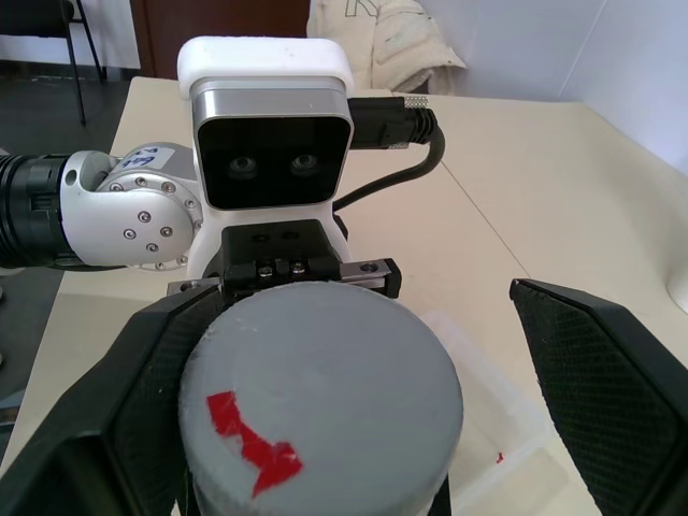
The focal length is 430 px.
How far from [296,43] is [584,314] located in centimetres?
9.4

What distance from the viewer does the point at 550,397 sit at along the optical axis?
0.279 ft

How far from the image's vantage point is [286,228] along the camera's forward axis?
14.8 centimetres

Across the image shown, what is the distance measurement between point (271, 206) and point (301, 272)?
0.026 meters

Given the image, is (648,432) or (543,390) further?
(543,390)

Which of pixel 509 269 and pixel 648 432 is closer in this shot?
pixel 648 432

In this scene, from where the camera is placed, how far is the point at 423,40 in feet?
3.548

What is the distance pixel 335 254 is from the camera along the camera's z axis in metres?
0.148

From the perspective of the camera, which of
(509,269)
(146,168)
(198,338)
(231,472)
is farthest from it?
(509,269)

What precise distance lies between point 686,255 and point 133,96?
70.8 cm

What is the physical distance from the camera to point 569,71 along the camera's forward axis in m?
0.894

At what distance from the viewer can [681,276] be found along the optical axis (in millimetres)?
426

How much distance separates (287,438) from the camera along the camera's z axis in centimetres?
6.1

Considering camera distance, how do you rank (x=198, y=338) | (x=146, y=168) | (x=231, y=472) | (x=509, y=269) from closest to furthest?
(x=231, y=472) → (x=198, y=338) → (x=146, y=168) → (x=509, y=269)

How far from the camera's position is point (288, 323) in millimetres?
75

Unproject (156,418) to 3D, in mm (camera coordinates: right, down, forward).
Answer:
(-28, 26, 65)

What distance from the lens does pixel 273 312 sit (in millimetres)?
76

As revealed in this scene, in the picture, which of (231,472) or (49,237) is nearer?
(231,472)

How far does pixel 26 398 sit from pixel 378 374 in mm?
278

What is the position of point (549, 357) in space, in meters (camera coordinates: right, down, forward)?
(0.043, 0.022, 0.086)

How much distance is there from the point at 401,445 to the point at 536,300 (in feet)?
0.158

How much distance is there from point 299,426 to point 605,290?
45.0 cm

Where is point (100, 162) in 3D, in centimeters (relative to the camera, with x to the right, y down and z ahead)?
(-11.6, -4.3, 21.0)
